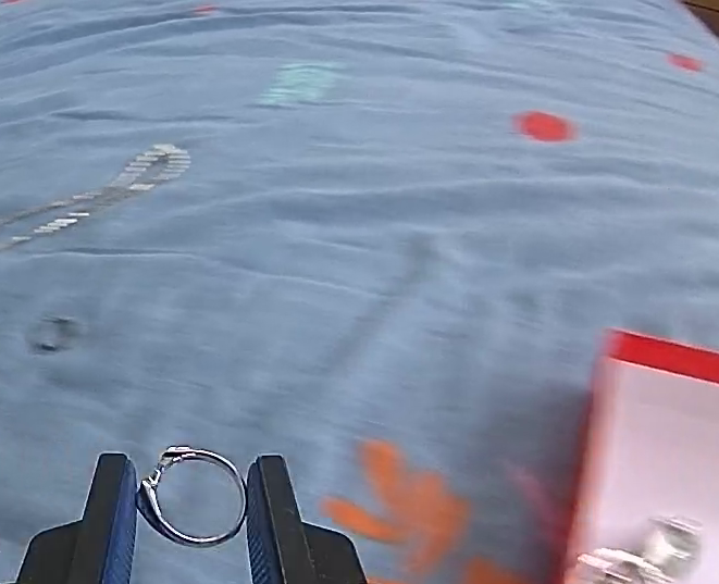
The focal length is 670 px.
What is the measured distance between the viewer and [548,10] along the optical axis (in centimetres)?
73.4

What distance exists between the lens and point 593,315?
332mm

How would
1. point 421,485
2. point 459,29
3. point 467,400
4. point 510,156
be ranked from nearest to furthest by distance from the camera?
point 421,485 < point 467,400 < point 510,156 < point 459,29

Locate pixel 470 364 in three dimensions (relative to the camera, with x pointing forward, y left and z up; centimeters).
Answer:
(30.3, -5.1, -3.3)

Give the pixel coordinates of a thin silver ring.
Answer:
(197, 506)

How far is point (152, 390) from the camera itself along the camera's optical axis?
28.1 centimetres

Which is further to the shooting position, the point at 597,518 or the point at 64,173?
the point at 64,173

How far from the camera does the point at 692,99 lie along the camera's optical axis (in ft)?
1.876

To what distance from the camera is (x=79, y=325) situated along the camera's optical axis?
309 millimetres

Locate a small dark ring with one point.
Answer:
[54,333]

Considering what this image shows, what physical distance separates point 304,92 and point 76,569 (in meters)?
0.485

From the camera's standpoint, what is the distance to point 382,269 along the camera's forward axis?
1.152 feet

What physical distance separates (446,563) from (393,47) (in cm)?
50.0

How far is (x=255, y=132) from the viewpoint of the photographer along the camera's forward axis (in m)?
0.462

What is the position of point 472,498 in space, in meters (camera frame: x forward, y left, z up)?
(0.250, -0.046, -0.078)

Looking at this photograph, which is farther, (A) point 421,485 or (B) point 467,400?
(B) point 467,400

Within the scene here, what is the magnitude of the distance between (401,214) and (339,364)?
12.4cm

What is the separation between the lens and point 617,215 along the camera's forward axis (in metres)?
0.399

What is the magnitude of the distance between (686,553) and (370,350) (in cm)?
16.8
